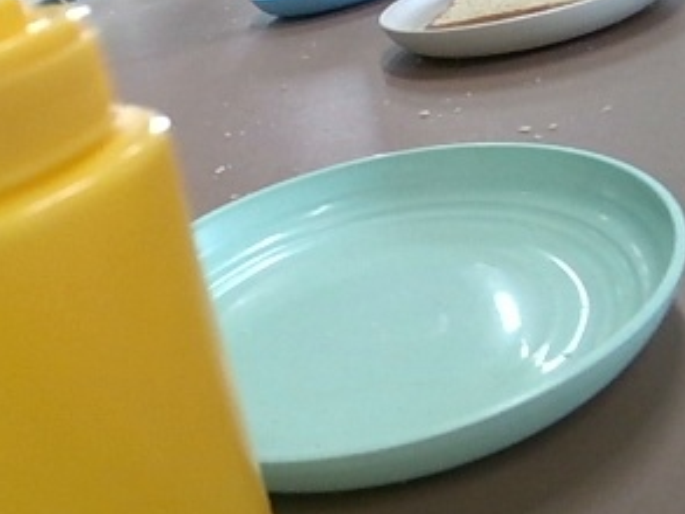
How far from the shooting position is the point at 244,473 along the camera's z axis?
0.335 feet

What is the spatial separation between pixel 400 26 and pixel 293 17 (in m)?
0.272

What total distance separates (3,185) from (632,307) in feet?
0.763

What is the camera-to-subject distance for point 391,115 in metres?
0.529

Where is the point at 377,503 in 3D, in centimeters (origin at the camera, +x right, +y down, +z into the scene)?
(0.9, 6.4, 23.8)

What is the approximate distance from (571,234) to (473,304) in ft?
0.153

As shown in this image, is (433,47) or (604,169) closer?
(604,169)

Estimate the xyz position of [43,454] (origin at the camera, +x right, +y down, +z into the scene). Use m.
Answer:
(-0.027, 0.018, 0.080)

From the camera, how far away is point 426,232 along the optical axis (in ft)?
1.188

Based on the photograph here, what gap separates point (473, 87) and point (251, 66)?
255mm

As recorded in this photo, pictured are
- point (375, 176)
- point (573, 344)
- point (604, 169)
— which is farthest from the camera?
point (375, 176)

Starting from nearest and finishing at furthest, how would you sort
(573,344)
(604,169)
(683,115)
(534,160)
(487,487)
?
(487,487) < (573,344) < (604,169) < (534,160) < (683,115)

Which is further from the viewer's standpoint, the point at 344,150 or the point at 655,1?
the point at 655,1

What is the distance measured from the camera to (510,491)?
232 millimetres

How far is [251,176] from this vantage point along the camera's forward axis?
497 millimetres

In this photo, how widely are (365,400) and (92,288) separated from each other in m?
0.203

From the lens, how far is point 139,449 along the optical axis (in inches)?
3.37

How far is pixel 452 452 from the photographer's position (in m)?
0.220

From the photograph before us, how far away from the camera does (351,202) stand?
15.27 inches

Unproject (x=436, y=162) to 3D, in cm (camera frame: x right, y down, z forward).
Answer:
(3.8, -3.9, 38.2)

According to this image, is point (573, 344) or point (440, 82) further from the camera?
point (440, 82)

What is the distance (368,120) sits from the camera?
1.743 feet

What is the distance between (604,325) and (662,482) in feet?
0.201
